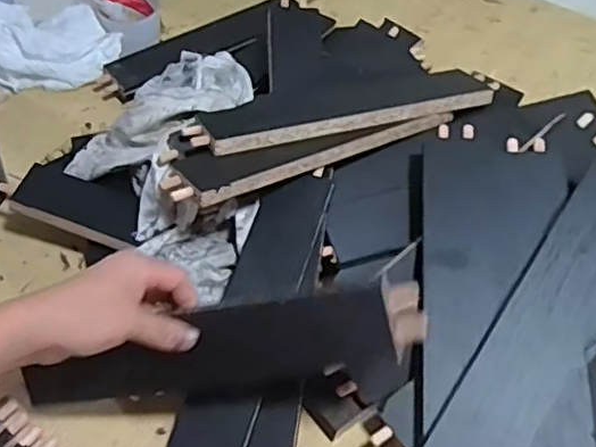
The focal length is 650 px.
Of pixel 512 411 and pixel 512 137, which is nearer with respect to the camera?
pixel 512 411

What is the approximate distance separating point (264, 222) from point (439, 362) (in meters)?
0.178

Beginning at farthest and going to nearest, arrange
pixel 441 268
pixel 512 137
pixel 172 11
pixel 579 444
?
pixel 172 11 → pixel 512 137 → pixel 441 268 → pixel 579 444

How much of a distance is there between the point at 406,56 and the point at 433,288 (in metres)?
0.287

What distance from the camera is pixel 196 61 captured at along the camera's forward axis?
0.711 m

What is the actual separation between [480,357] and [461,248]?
9.0cm

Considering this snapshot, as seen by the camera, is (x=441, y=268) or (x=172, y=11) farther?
(x=172, y=11)

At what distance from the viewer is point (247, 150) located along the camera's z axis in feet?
1.869

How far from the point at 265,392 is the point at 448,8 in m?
0.654

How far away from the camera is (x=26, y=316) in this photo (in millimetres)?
388

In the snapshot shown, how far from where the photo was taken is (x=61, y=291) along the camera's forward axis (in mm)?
408

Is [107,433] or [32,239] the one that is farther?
[32,239]

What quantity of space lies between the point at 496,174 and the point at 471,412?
0.204 meters

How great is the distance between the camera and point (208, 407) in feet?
1.711

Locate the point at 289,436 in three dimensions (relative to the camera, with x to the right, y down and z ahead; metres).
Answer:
(-0.009, 0.162, 0.517)

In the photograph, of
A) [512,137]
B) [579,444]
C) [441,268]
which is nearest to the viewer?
[579,444]

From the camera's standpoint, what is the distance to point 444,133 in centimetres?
61.2

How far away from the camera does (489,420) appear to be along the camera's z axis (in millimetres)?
485

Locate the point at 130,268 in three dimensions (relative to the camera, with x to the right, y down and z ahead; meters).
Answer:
(-0.116, 0.032, 0.441)

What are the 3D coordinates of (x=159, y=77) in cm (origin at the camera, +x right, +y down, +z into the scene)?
(-15.1, -16.0, 69.3)

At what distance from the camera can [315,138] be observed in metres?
0.593

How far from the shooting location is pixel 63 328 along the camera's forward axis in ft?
1.312

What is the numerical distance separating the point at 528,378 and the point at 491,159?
7.41 inches
